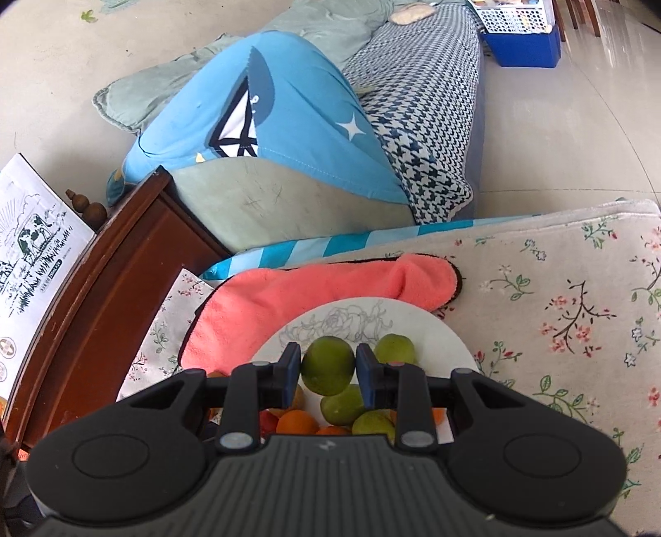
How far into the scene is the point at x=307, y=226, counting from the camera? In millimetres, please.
376 mm.
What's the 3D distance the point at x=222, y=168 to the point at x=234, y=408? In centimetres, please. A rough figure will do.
33 cm.
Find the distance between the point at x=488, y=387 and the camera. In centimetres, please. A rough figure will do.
8 cm.
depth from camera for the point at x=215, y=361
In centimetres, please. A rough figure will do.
29 cm.
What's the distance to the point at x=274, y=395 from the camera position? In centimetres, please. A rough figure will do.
9 cm.
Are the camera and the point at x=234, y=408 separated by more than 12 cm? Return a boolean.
False
